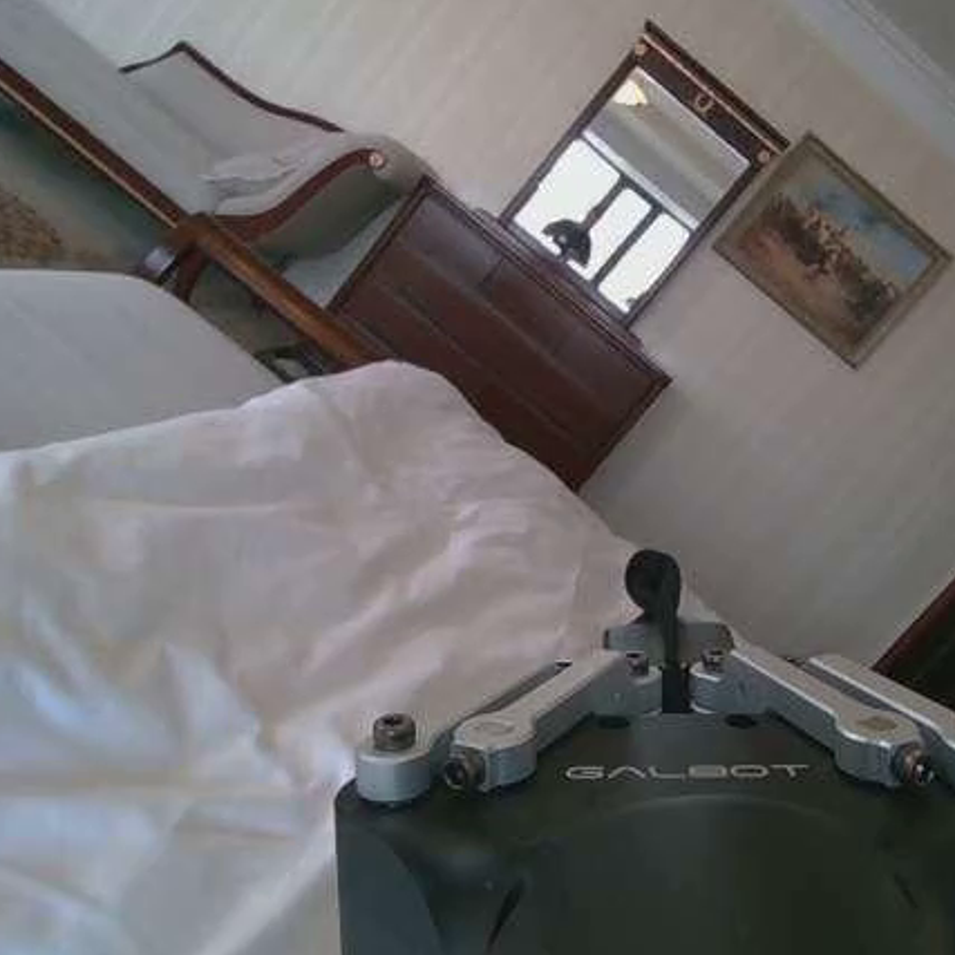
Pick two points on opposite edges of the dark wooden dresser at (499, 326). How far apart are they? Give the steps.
Real span ≈ 112.5 cm
Opposite edges: (379, 240), (632, 423)
Span in the image = sqrt((632 - 379)^2 + (423 - 240)^2) = 312 px
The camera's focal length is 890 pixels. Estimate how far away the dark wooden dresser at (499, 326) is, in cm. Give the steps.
Depth = focal length * real span / span in the image = 890 * 112.5 / 312 = 320.9 cm
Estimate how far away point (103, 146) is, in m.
2.81
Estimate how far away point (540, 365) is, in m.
3.21
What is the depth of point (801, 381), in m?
3.70
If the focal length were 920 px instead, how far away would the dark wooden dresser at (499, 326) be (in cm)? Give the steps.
Depth = focal length * real span / span in the image = 920 * 112.5 / 312 = 331.7 cm
